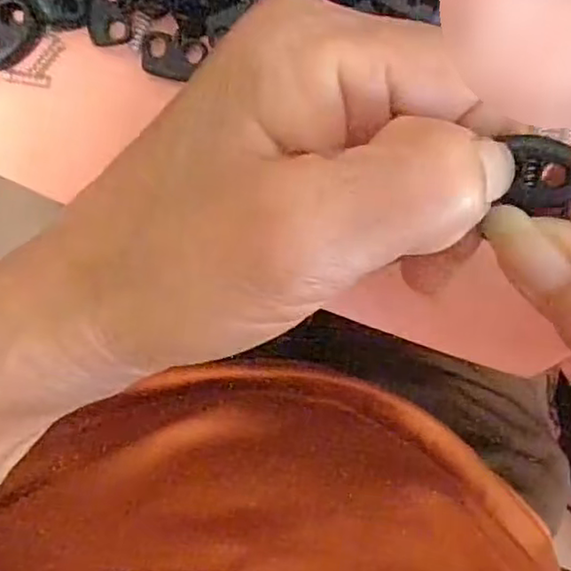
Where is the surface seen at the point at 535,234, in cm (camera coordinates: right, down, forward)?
(5.2, -1.1, 12.9)

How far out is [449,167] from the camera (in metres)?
0.108

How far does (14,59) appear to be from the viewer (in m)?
0.184

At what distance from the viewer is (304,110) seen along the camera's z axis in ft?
0.389

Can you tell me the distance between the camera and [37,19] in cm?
18.1

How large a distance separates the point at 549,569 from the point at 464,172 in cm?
27.9

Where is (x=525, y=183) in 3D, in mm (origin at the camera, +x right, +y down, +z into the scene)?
(51, -22, 133)

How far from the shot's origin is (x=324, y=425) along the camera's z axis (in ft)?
1.004

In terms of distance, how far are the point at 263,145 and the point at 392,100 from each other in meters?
0.028

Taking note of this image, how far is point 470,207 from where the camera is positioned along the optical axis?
11.1 centimetres

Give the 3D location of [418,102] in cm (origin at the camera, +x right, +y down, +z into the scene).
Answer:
(2.7, -3.6, 12.5)

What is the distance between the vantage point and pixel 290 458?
289 mm

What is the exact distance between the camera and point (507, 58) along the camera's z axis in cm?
19.1

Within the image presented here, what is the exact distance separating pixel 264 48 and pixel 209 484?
7.86 inches

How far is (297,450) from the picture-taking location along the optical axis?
0.292 metres
